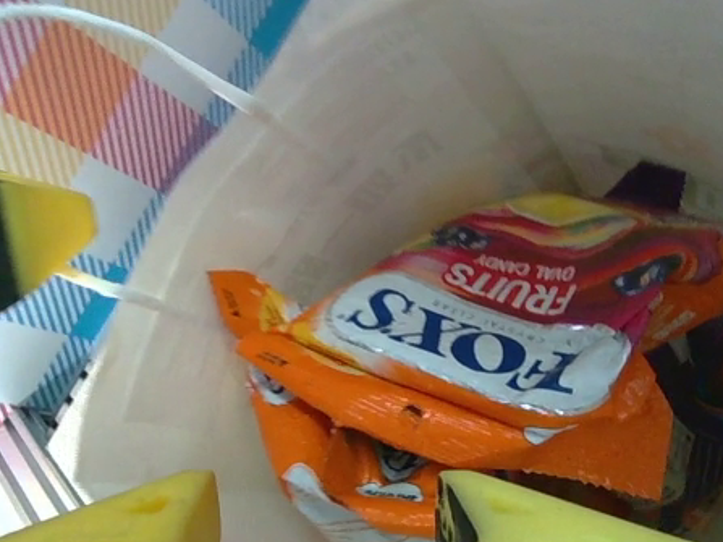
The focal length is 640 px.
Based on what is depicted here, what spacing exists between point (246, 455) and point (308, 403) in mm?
52

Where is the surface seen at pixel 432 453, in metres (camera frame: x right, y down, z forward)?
(0.020, 0.051, 0.180)

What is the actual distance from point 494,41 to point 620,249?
0.079m

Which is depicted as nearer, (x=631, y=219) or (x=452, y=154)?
(x=631, y=219)

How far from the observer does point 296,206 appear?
0.235 m

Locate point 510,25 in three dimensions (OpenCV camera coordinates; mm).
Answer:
(46, -76, 198)

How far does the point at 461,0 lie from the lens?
0.193m

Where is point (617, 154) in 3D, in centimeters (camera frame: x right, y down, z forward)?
(9.7, -4.4, 24.8)

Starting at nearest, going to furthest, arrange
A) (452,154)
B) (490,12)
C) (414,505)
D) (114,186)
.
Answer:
(414,505) < (490,12) < (452,154) < (114,186)

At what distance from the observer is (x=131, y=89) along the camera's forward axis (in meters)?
0.554

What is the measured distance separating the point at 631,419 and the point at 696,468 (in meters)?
0.144

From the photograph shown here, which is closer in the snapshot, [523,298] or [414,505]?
[414,505]

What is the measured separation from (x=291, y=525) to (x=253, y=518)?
0.74 inches

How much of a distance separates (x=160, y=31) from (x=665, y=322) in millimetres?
500

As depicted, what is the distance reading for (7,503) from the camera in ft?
1.915

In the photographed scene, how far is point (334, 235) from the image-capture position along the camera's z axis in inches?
9.96

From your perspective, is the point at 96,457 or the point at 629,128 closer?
the point at 96,457

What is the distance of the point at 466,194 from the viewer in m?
0.277

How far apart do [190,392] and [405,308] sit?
0.267ft

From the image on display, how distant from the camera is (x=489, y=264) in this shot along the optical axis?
216mm

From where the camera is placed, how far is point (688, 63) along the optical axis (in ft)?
0.557

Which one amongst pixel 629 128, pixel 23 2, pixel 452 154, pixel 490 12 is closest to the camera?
pixel 490 12

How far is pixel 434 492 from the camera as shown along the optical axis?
0.177m
